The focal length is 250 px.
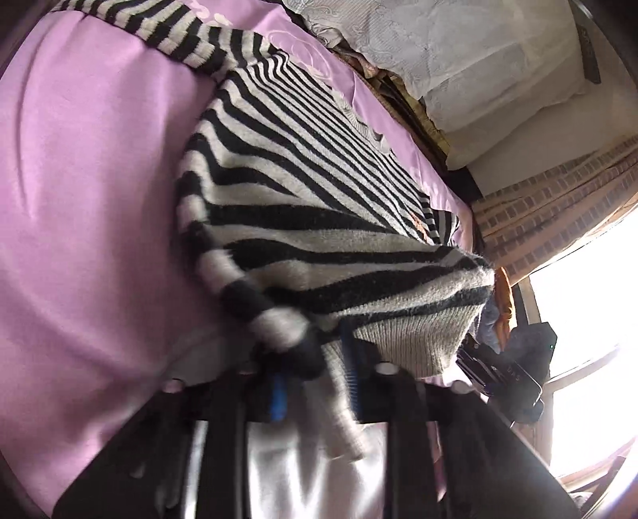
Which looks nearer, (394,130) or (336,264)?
(336,264)

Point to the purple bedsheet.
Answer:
[88,180]

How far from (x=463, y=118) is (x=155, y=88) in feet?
3.113

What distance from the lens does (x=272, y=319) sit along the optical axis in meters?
0.090

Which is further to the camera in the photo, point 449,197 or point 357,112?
point 449,197

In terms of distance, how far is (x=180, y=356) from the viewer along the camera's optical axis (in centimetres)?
9.3

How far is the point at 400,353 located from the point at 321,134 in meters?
0.228

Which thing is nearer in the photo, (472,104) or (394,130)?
(394,130)

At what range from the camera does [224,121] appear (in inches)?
5.66

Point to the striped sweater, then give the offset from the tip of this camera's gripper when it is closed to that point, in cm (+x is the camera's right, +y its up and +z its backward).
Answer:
(303, 192), offset (-0.9, 8.6, -4.4)

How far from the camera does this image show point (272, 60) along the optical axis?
0.680 feet

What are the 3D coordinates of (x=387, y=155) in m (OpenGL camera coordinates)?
(0.135, 0.201, -0.416)

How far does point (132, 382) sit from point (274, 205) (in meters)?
0.115

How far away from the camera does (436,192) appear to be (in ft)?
1.881

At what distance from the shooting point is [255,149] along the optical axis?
156 mm

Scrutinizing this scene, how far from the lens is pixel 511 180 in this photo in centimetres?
73.9

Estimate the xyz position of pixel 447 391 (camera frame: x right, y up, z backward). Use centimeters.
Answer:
(4.5, -4.3, -6.6)

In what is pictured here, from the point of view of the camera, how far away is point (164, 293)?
0.096 m

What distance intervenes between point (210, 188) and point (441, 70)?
2.560 ft
